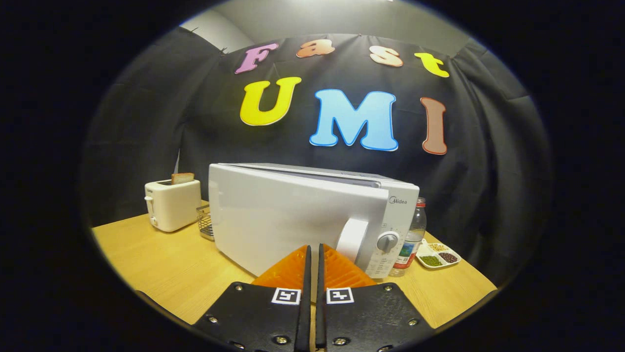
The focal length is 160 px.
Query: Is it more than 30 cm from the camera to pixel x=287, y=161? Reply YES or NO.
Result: YES.
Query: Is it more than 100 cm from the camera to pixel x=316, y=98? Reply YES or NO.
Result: NO.
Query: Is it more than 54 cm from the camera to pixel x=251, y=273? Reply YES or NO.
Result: NO.
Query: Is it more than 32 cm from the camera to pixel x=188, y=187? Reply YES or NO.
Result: YES.
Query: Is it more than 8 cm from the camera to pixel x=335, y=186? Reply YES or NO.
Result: YES.
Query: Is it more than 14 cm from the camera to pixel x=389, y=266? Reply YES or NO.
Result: YES.
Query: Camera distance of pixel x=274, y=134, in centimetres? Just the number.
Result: 63
